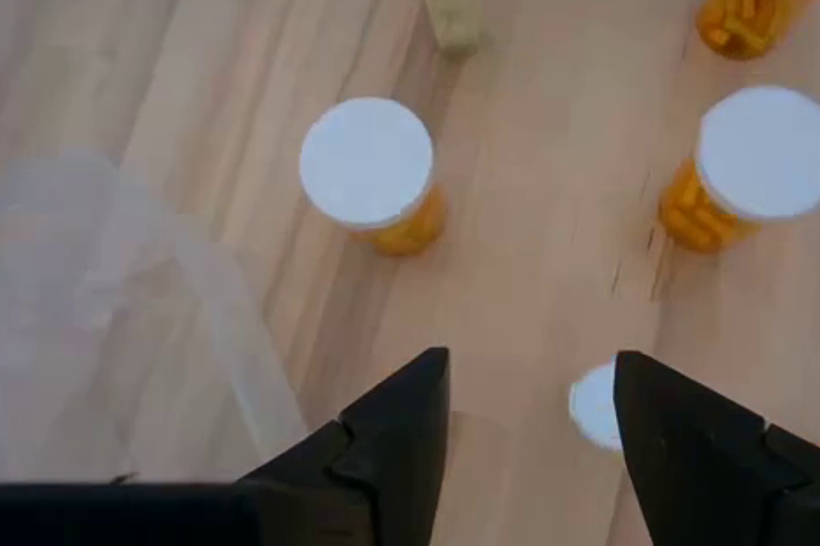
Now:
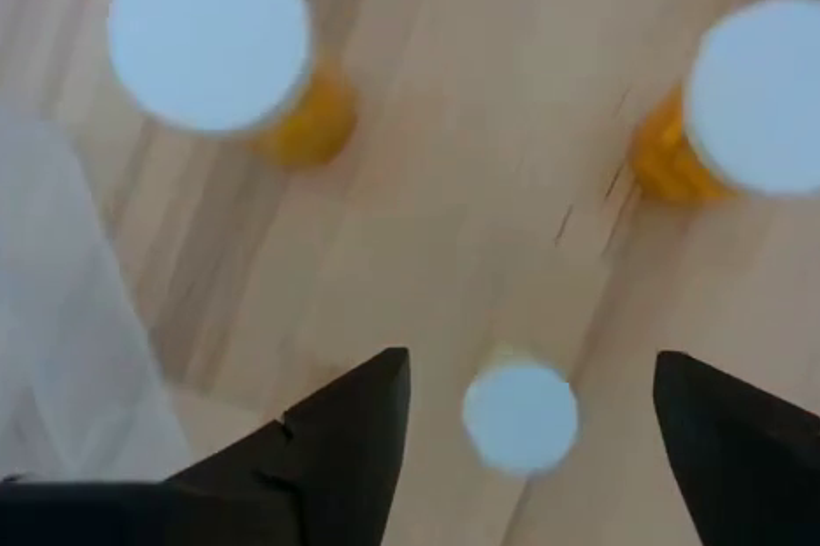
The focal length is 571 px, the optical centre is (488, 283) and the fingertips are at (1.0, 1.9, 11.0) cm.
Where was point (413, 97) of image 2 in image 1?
[489, 193]
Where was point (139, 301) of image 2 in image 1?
[289, 372]
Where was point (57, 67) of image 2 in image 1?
[223, 205]
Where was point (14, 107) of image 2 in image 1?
[193, 237]
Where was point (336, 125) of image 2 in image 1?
[437, 219]
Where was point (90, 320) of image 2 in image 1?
[251, 391]
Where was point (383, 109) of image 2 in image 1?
[467, 205]
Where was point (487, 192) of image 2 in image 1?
[551, 258]
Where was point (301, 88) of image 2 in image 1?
[427, 189]
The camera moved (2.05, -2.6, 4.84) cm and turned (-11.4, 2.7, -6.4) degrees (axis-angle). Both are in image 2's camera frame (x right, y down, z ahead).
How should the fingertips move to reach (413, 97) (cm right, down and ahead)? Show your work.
In image 1: (489, 193)
Lens distortion: small
With the camera's turn undone = (489, 193) rotated by (11.4, -2.7, 6.4) degrees = (479, 70)
Disparity in x = 479 − 413 = 66 px
Pixels from centre = 479 − 488 = -9 px
Depth = (focal length × move right − pixels from centre × move ahead) / disparity = (571 × 2.05 − (-9) × 4.84) / 66 = (1170.55 − (-43.56)) / 66 = 1214.11 / 66 = 18.4 cm
Right of the camera = (x − centre x) × depth / focal length = (413 − 488) × 18.4 / 571 = -2.4 cm
Down from the camera = (y − centre y) × depth / focal length = (97 − 283) × 18.4 / 571 = -6.0 cm
From the fingertips = (right, down, depth) − fingertips = (-2.4, -6.0, 18.4) − (1.0, 1.9, 11.0) = (-3.4, -7.9, 7.4) cm
Is that point where the fingertips would close? no
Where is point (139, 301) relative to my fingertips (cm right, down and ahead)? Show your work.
In image 1: (289, 372)
Lens distortion: small
With the camera's turn undone = (289, 372) rotated by (11.4, -2.7, 6.4) degrees = (257, 234)
Disparity in x = 257 − 139 = 118 px
Pixels from centre = 257 − 488 = -231 px
Depth = (focal length × move right − pixels from centre × move ahead) / disparity = (571 × 2.05 − (-231) × 4.84) / 118 = (1170.55 − (-1118.04)) / 118 = 2288.59 / 118 = 19.4 cm
Right of the camera = (x − centre x) × depth / focal length = (139 − 488) × 19.4 / 571 = -11.9 cm
Down from the camera = (y − centre y) × depth / focal length = (301 − 283) × 19.4 / 571 = 0.6 cm
From the fingertips = (right, down, depth) − fingertips = (-11.9, 0.6, 19.4) − (1.0, 1.9, 11.0) = (-12.9, -1.3, 8.4) cm
Is that point where the fingertips would close? no
